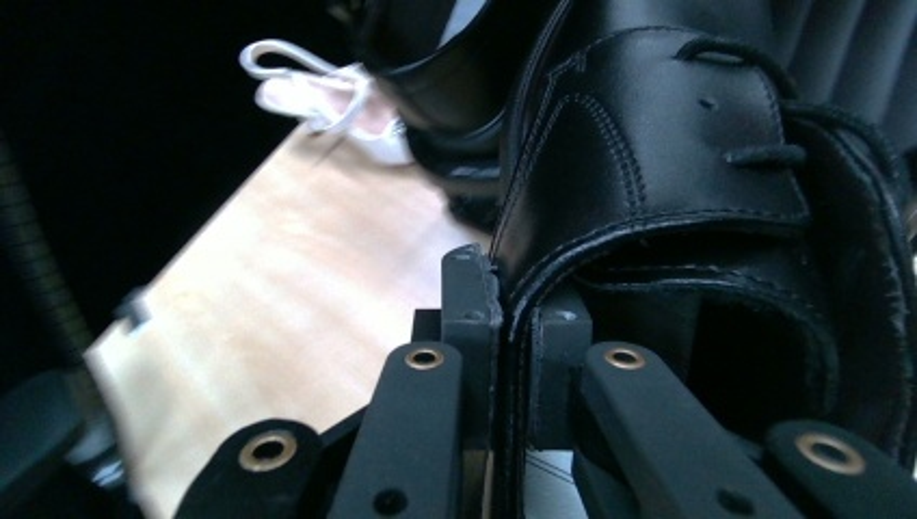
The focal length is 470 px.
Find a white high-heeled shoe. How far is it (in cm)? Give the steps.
Pixel: (331, 98)
Edge pixels: (315, 130), (344, 68)
Size in pixels = √((344 - 315)² + (130 - 68)²) = 68 px
Actual size ≈ 6.9 cm
Depth = focal length × actual size / size in pixels = 470 × 6.9 / 68 = 47.7 cm
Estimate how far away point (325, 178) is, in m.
0.488
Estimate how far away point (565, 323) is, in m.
0.077
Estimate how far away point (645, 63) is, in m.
0.095
